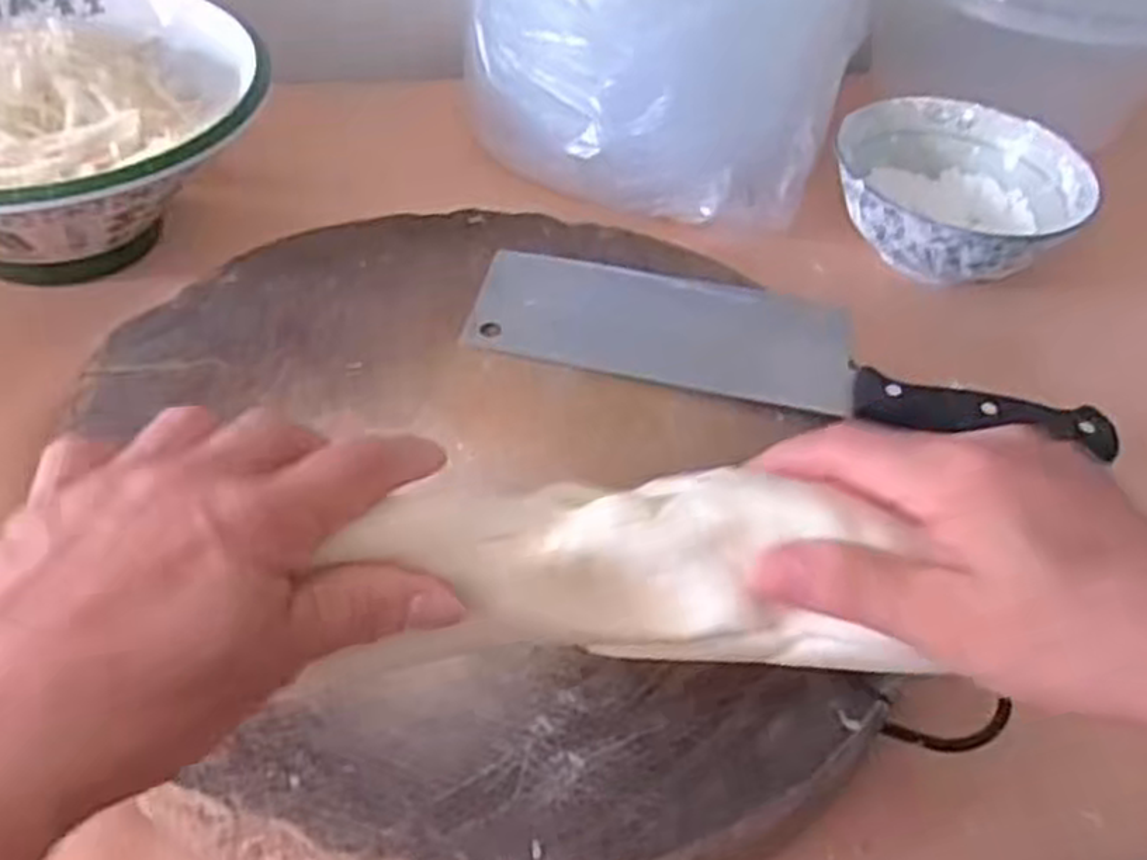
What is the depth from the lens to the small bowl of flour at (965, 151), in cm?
61.7
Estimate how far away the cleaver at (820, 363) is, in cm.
49.4
